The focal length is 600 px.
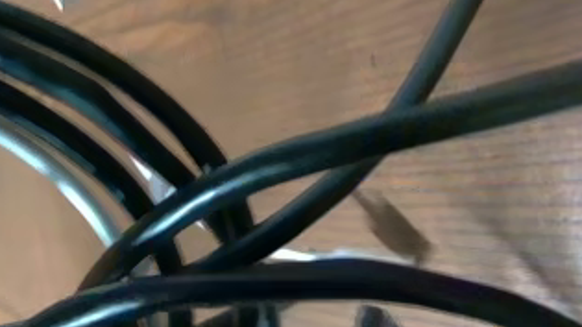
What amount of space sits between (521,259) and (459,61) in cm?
6.2

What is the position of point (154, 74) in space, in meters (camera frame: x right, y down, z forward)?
(-0.076, -0.049, 0.327)

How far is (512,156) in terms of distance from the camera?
17.9cm

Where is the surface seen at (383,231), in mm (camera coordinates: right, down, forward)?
(33, 24, 220)

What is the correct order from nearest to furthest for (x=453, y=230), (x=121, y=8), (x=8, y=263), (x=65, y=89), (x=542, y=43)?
(x=65, y=89)
(x=542, y=43)
(x=453, y=230)
(x=121, y=8)
(x=8, y=263)

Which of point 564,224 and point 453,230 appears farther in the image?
point 453,230

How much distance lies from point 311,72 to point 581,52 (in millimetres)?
100

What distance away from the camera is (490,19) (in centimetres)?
17.8

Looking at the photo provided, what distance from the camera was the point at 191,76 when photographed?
11.79 inches

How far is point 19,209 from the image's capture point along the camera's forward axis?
0.55 meters

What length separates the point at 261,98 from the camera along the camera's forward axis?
0.26 metres

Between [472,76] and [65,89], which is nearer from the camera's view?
[65,89]

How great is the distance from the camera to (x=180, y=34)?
302mm

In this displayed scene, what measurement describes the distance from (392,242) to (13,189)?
1.477 ft

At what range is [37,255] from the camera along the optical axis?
1.721 ft

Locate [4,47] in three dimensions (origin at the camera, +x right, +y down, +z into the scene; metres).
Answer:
(-0.046, -0.019, 0.092)

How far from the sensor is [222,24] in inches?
10.77

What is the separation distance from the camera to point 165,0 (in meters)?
0.31

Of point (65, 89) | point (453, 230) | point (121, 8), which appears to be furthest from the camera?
point (121, 8)

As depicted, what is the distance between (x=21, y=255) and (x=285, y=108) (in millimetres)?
425

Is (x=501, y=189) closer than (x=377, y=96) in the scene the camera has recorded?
Yes

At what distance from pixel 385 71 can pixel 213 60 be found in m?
0.10
